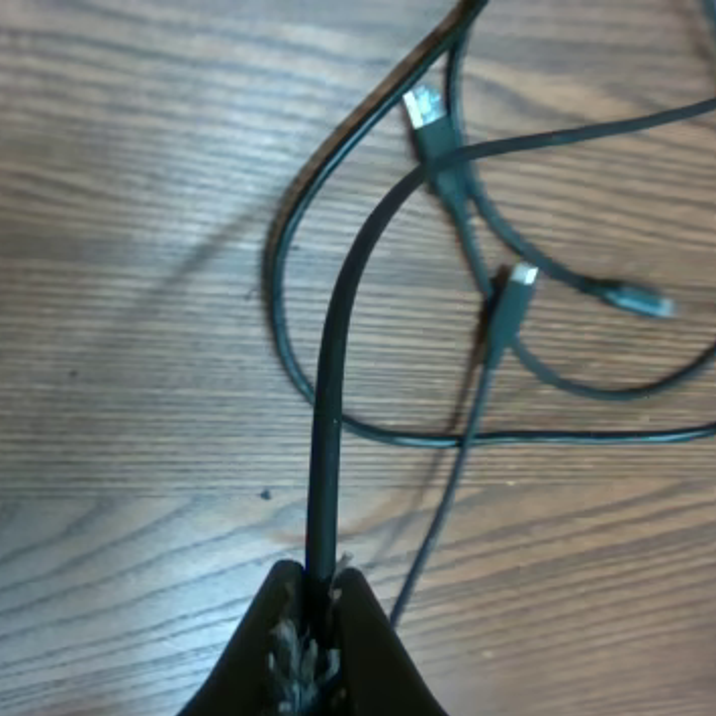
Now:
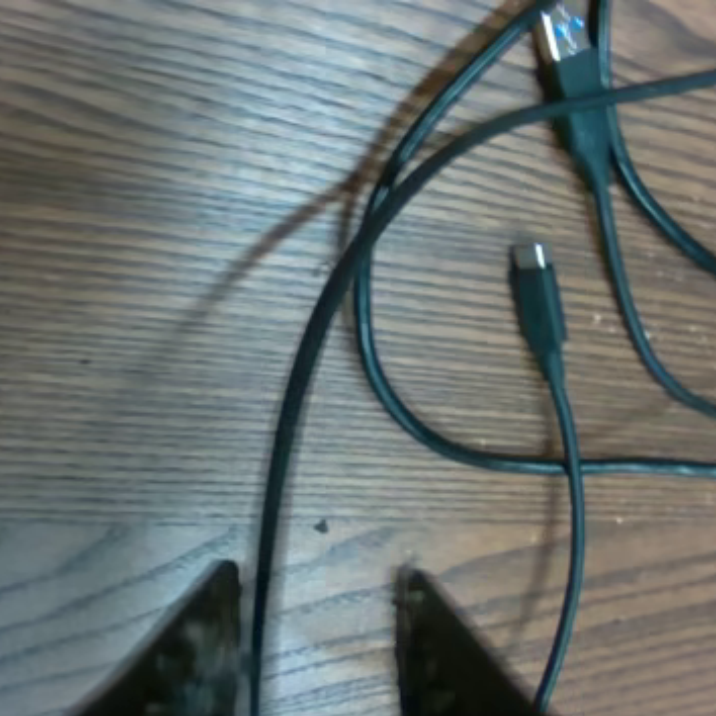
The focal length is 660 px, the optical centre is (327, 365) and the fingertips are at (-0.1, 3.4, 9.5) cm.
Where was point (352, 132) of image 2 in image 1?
[268, 191]
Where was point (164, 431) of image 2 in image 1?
[137, 423]
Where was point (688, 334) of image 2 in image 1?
[552, 331]
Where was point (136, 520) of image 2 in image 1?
[119, 494]
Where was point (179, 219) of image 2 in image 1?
[140, 263]
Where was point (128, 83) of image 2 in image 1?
[97, 167]
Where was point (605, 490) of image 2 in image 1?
[496, 458]
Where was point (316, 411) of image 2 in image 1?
[255, 404]
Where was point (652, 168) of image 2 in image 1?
[508, 204]
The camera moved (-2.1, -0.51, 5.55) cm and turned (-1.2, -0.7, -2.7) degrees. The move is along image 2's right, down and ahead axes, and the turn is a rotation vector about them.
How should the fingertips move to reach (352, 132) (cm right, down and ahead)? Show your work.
In image 1: (268, 191)
Lens distortion: small
Without the rotation = (268, 191) rotated by (1.2, 0.7, 2.7) degrees = (284, 174)
Shift in x = 284 − 352 = -68 px
Pixels from centre = 284 − 327 = -43 px
Depth = (focal length × move right − pixels from centre × move ahead) / shift = (660 × (-2.1) − (-43) × 5.55) / (-68) = (-1386 − (-238.65)) / (-68) = -1147.35 / (-68) = 16.9 cm
Right of the camera = (x − centre x) × depth / focal length = (352 − 327) × 16.9 / 660 = 0.6 cm
Down from the camera = (y − centre y) × depth / focal length = (132 − 365) × 16.9 / 660 = -6.0 cm
Offset = (right, down, depth) − fingertips = (0.6, -6.0, 16.9) − (-0.1, 3.4, 9.5) = (0.7, -9.4, 7.4) cm
If I closed now, would that point be between the fingertips? no
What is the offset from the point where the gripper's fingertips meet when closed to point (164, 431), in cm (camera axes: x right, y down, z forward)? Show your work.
In image 1: (137, 423)
Lens distortion: small
Without the rotation = (137, 423) rotated by (1.2, 0.7, 2.7) degrees = (144, 400)
Shift in y = 400 − 431 = -31 px
Pixels from centre = 400 − 365 = 35 px
Depth = (focal length × move down − pixels from centre × move ahead) / shift = (660 × (-0.51) − 35 × 5.55) / (-31) = (-336.6 − 194.25) / (-31) = -530.85 / (-31) = 17.1 cm
Right of the camera = (x − centre x) × depth / focal length = (164 − 327) × 17.1 / 660 = -4.2 cm
Down from the camera = (y − centre y) × depth / focal length = (431 − 365) × 17.1 / 660 = 1.7 cm
Offset = (right, down, depth) − fingertips = (-4.2, 1.7, 17.1) − (-0.1, 3.4, 9.5) = (-4.1, -1.7, 7.6) cm
If I closed now, would that point be between the fingertips? no
